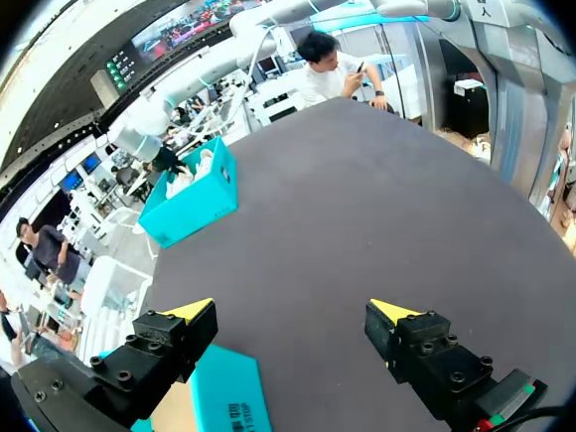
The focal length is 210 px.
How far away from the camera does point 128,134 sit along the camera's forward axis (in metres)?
0.493

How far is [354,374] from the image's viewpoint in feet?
0.697

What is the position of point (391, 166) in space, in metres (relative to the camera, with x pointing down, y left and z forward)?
(-0.126, -0.257, 0.469)

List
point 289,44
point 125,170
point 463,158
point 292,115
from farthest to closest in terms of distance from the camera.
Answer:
point 289,44 → point 125,170 → point 292,115 → point 463,158

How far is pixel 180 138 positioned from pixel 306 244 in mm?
2275

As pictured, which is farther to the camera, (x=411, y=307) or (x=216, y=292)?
(x=216, y=292)

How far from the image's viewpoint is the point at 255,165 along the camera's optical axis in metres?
0.752

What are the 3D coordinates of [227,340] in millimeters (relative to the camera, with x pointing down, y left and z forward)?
(221, 109, 318)

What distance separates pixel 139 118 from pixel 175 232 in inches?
15.45

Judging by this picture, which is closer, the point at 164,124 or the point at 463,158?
the point at 463,158

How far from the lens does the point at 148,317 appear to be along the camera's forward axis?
0.069 metres

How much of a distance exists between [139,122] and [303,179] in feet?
1.819

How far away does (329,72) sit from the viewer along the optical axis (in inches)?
41.50

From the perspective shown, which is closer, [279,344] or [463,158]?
[279,344]

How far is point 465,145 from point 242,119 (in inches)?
110.00

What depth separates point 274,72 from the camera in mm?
5630

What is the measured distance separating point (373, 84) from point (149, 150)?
135.9 centimetres

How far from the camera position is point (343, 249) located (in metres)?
0.366

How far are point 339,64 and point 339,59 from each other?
4.2 cm

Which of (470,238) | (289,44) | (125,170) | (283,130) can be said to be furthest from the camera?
(289,44)

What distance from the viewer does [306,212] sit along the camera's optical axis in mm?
473

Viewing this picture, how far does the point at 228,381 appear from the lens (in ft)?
0.626

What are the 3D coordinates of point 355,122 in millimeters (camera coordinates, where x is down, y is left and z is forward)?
(-354, -250, 710)
